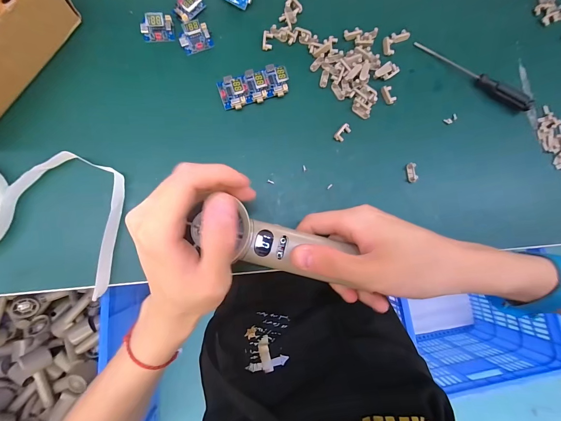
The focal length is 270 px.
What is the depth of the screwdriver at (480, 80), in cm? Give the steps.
Edges: (413, 43), (530, 108)
Real size across the line of sight ≈ 13.7 cm
Size in pixels = √((530 − 413)² + (108 − 43)²) = 134 px
Distance from the camera = focal length × real size / size in pixels = 270 × 13.7 / 134 = 27.6 cm
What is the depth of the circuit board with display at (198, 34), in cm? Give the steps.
Edges: (189, 21), (199, 52)
Real size across the line of sight ≈ 3.2 cm
Size in pixels = √((199 − 189)² + (52 − 21)²) = 33 px
Distance from the camera = focal length × real size / size in pixels = 270 × 3.2 / 33 = 26.2 cm
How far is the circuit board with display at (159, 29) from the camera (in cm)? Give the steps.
Edges: (140, 27), (173, 27)
Real size across the line of sight ≈ 3.3 cm
Size in pixels = 173 − 140 = 33 px
Distance from the camera = focal length × real size / size in pixels = 270 × 3.3 / 33 = 27.0 cm
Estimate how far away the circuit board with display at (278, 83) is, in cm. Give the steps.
Edges: (270, 64), (281, 97)
Real size across the line of sight ≈ 3.4 cm
Size in pixels = √((281 − 270)² + (97 − 64)²) = 35 px
Distance from the camera = focal length × real size / size in pixels = 270 × 3.4 / 35 = 26.2 cm
